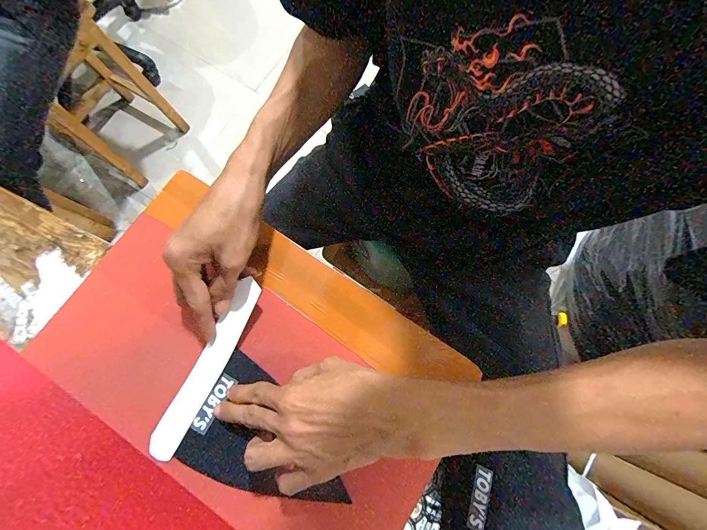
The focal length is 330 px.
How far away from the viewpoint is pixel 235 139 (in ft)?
4.428

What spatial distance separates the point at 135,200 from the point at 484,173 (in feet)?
4.591

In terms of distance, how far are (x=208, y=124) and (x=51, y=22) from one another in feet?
1.856

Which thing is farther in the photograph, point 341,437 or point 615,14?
point 615,14

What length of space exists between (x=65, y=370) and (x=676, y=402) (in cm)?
47.7

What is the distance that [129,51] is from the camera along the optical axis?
128.7 cm

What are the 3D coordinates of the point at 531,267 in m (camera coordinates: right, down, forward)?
(0.176, 0.002, 0.327)

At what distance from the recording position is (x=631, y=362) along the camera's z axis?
21.7 cm

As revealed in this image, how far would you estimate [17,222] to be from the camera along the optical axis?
18.85 inches

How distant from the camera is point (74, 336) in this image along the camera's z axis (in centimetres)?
32.2

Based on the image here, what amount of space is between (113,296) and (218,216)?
0.547 feet

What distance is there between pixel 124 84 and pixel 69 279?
1.342 meters

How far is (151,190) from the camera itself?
1344mm

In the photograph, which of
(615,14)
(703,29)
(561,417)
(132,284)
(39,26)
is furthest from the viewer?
(39,26)

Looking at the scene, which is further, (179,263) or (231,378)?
(231,378)

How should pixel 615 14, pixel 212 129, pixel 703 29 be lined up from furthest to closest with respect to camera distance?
pixel 212 129 > pixel 615 14 > pixel 703 29

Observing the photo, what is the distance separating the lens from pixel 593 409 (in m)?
0.206

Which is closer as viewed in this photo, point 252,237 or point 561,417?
point 561,417

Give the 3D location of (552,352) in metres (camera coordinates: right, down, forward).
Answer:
(0.174, 0.077, 0.291)

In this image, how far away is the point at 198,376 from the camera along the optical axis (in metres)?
0.312

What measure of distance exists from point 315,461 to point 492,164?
0.309 meters

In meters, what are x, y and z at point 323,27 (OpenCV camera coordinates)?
(-0.030, -0.237, 0.330)

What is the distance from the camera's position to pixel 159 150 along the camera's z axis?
135.1 centimetres
